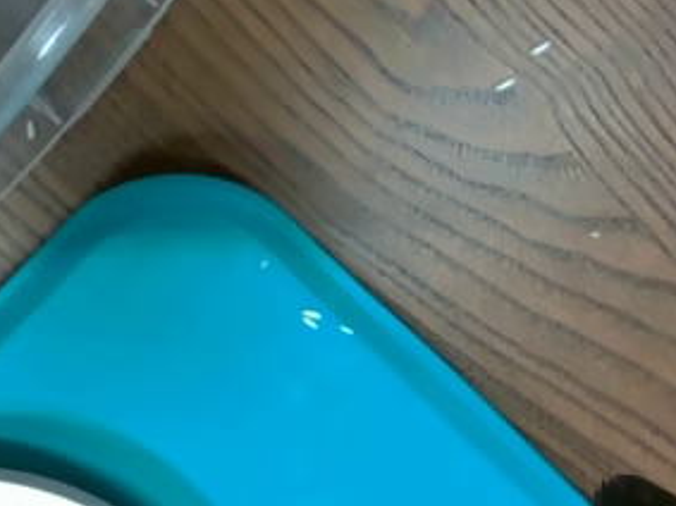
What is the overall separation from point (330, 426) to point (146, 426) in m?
0.065

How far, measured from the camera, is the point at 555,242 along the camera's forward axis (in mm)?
271

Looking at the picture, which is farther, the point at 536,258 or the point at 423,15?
the point at 536,258

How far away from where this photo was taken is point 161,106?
241mm

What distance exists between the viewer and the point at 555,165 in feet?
0.865

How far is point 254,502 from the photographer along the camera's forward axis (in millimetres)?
283

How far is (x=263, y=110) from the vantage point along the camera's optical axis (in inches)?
9.69

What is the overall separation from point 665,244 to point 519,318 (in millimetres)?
53

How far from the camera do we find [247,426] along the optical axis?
0.274 m

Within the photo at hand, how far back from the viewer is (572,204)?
0.268 meters

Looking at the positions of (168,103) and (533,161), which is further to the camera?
(533,161)

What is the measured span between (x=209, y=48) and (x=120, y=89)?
3.1 centimetres

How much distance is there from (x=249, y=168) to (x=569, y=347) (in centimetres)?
12.8

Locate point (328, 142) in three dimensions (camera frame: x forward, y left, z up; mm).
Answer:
(252, 4, 36)

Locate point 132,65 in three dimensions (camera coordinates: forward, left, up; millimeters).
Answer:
(237, 65, 59)

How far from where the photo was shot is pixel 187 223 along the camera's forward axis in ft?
0.818

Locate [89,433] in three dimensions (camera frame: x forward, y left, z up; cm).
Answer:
(26.7, 8.8, -6.4)

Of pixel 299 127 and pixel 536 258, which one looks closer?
pixel 299 127

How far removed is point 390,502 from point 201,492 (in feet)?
0.225

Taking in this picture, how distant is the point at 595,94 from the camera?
25.9 cm

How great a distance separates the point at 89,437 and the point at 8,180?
9.6 centimetres
